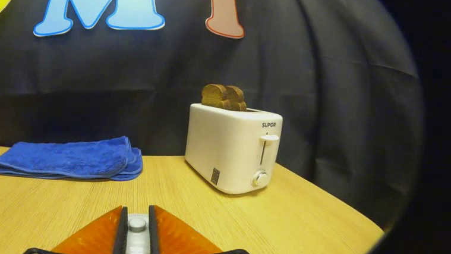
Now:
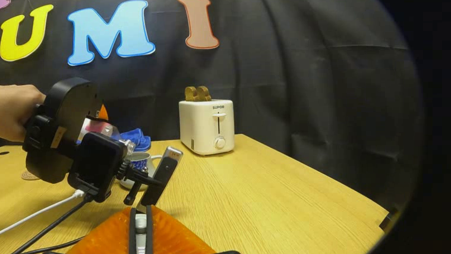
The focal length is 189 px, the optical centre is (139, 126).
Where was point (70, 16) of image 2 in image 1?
out of view
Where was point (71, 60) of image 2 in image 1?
[39, 30]
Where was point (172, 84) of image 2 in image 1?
[179, 77]
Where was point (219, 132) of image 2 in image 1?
[261, 163]
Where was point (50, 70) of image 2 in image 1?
[9, 42]
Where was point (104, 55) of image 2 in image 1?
[88, 24]
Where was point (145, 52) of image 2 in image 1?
[149, 27]
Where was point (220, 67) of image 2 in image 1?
[243, 64]
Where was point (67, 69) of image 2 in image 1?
[32, 41]
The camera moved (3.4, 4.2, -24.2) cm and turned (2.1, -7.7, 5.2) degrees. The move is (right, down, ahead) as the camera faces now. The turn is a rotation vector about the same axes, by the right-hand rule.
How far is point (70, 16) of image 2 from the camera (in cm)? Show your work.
Same point in image 1: out of view, so can't triangulate
Estimated depth ≈ 66.5 cm
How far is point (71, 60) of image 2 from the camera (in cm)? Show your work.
Same point in image 1: (39, 30)
Lens distortion: too large to triangulate
Estimated depth ≈ 69.5 cm
